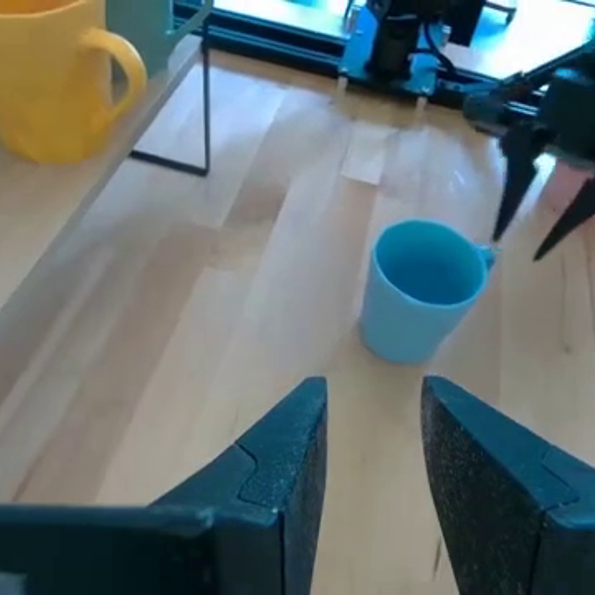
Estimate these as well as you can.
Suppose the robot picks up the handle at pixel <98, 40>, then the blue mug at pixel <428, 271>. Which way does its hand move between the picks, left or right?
right
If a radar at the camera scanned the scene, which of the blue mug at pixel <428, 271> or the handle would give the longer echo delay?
the blue mug
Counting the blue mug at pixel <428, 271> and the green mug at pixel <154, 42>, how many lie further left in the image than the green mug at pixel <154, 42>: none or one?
none
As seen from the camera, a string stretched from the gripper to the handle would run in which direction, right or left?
left
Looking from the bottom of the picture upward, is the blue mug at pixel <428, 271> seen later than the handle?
no
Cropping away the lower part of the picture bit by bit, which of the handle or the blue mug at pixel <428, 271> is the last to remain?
the handle
